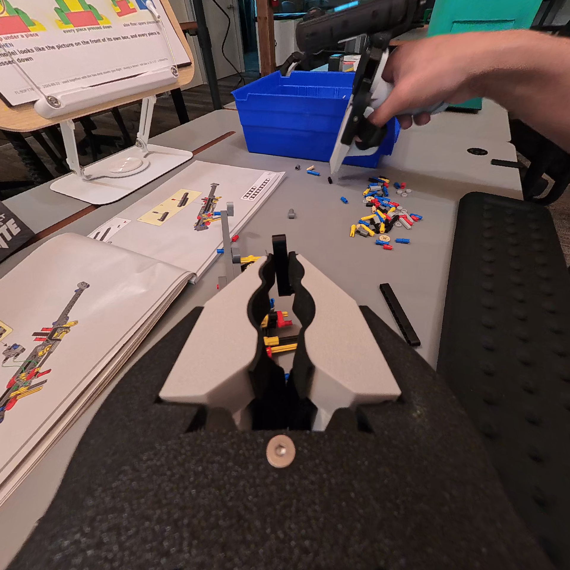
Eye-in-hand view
(1) Distance of the surface at [203, 92] from the lens in cm?
Solution: 397.5 centimeters
(2) For this image, determine the depth of the surface at [387, 348]. Give it in cm.
Solution: 7.8 centimeters
(3) Depth comparison between the surface at [141, 152] and the surface at [4, 71]: which is farther?
Solution: the surface at [141, 152]
(4) Tell me how far into the scene the surface at [458, 192] sits, measured from the camera. Give it in cm.
Solution: 36.9 centimeters
(5) Where along the depth axis is the surface at [493, 51], counting from the camera in cm?
Solution: 23.4 centimeters
(6) What is the distance between the camera and the surface at [512, 50] in cm?
Solution: 22.9 centimeters
(7) What distance is there between the surface at [4, 71] and the surface at [203, 92] in cm?
Solution: 486.6 centimeters
